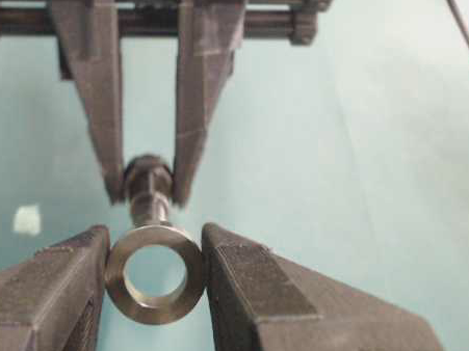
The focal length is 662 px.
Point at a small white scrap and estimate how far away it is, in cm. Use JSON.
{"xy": [27, 218], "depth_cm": 31.8}
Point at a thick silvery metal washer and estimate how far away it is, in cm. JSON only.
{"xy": [156, 273], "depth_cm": 31.6}
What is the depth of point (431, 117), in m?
0.443
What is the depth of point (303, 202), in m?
0.366
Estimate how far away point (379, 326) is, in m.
0.084
